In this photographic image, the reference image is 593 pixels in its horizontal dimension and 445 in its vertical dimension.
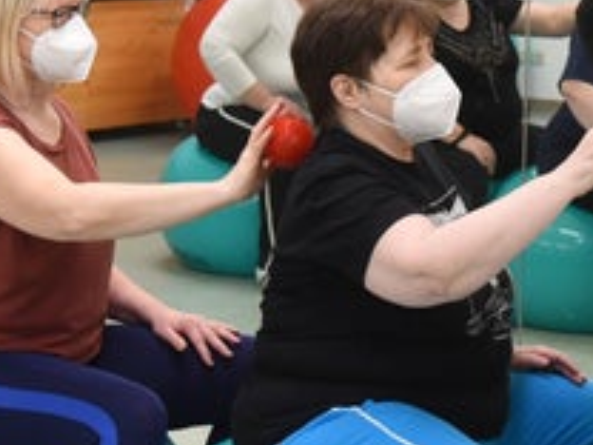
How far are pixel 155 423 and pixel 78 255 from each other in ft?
1.13

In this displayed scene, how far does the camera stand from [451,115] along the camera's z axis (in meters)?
2.95

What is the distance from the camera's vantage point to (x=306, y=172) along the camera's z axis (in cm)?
293

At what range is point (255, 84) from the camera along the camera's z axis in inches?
212

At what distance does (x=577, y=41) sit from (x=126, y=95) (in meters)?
1.96

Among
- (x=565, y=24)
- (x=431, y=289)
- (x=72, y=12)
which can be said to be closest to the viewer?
(x=431, y=289)

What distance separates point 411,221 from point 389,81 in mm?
231

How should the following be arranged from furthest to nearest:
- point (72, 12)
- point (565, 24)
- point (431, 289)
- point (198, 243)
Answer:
point (198, 243)
point (565, 24)
point (72, 12)
point (431, 289)

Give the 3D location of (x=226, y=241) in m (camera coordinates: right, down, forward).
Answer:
(-0.19, 0.05, 6.07)

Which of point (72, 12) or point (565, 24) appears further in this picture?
point (565, 24)

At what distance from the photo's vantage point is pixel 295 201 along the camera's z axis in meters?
2.94

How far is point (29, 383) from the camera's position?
10.5ft

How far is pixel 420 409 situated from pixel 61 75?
0.77 m

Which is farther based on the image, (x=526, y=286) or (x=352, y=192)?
(x=526, y=286)

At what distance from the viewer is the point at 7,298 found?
3.28 meters

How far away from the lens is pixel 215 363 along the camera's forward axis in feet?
11.8

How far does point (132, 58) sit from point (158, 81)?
15 centimetres

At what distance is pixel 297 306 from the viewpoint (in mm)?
2984

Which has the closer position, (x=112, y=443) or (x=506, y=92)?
(x=112, y=443)

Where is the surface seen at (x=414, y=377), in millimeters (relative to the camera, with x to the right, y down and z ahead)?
(162, 212, 2988)

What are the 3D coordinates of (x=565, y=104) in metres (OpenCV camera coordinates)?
(0.62, -0.27, 5.01)

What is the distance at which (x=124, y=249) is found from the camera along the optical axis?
261 inches

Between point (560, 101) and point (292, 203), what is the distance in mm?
2292
